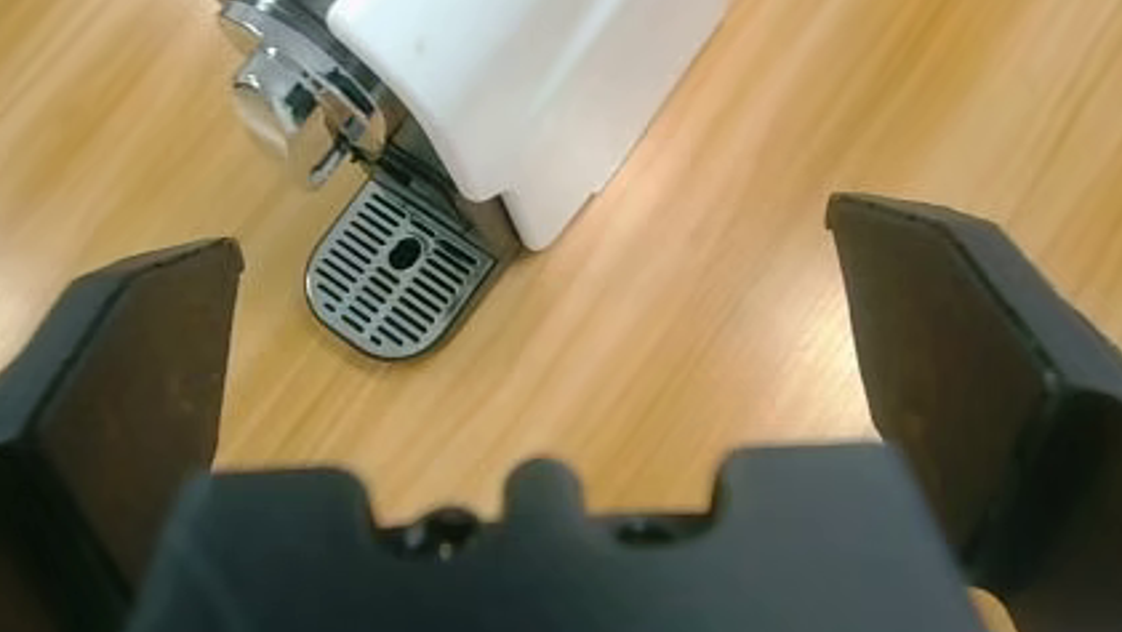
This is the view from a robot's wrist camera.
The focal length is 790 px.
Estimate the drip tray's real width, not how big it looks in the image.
approx. 0.082 m
